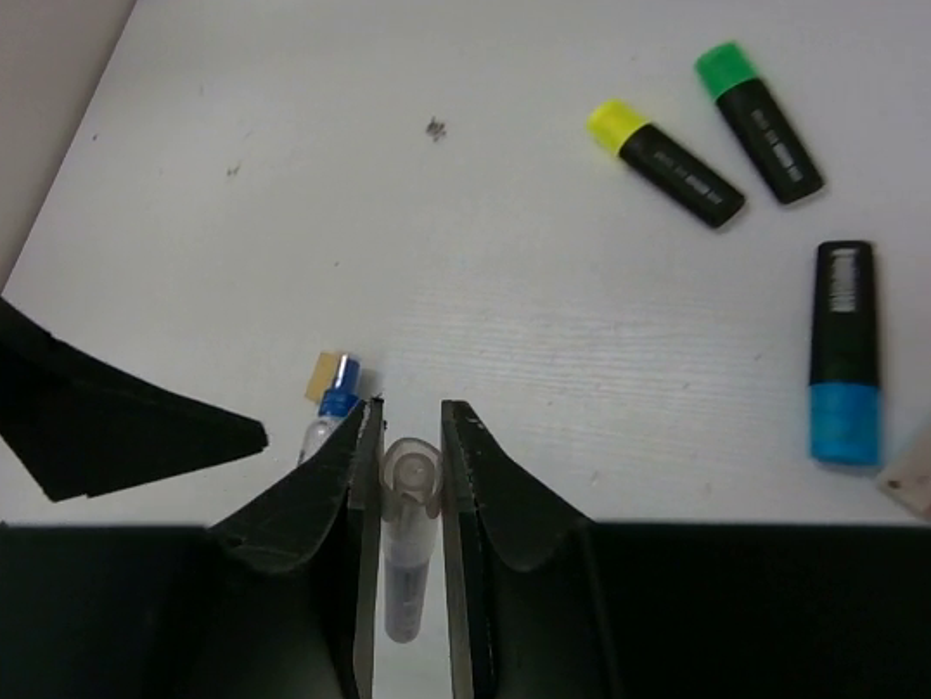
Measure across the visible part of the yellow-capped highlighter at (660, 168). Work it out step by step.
Physical size: about 2.5 cm
Edge pixels: (650, 182), (678, 145)
Size in the image = sqrt((678 - 650)^2 + (182 - 145)^2) = 46 px
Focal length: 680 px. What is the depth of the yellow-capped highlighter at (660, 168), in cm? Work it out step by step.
Depth = focal length * physical size / size in the image = 680 * 2.5 / 46 = 37.0 cm
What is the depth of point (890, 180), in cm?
32.7
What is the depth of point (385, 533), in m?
0.150
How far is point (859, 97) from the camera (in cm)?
34.9
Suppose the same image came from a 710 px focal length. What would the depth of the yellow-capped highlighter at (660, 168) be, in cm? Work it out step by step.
Depth = focal length * physical size / size in the image = 710 * 2.5 / 46 = 38.6 cm
